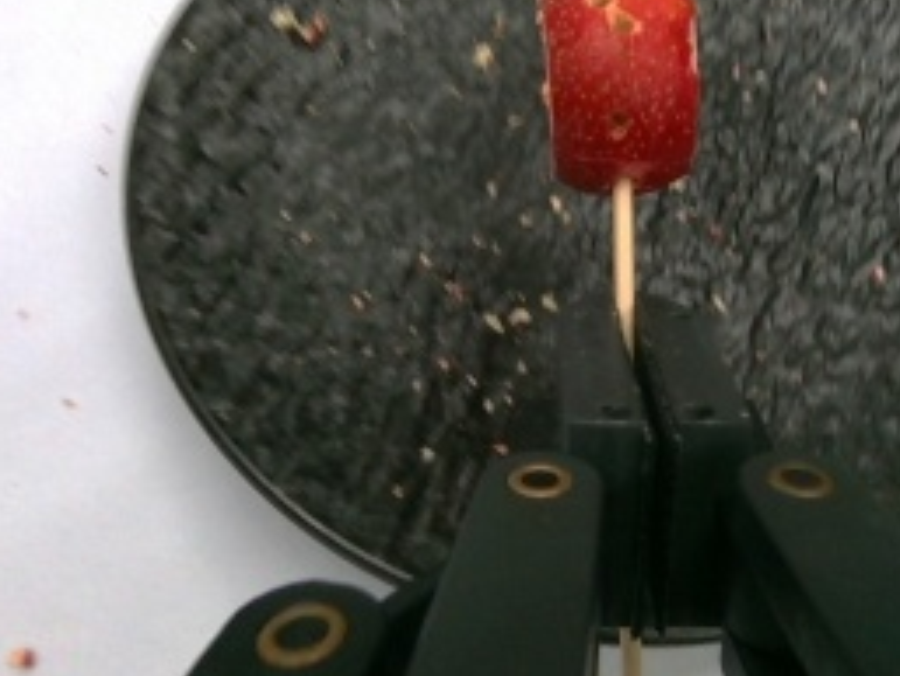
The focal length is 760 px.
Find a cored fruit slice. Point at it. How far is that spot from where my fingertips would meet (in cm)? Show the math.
Where the fingertips would meet: at (612, 359), depth ≈ 11.2 cm
Cored fruit slice: at (618, 12), depth ≈ 9.5 cm
Forward = object depth − fingertip depth = 9.5 − 11.2 = -1.7 cm
Right of the fingertips ≈ -0.1 cm
Down from the fingertips ≈ -4.4 cm
Straight-line distance = √(forward² + right² + down²) = √((-1.7)² + (-0.1)² + (-4.4)²) = 4.7 cm
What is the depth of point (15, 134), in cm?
17.9
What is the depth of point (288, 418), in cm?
13.7
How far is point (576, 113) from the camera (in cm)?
9.7
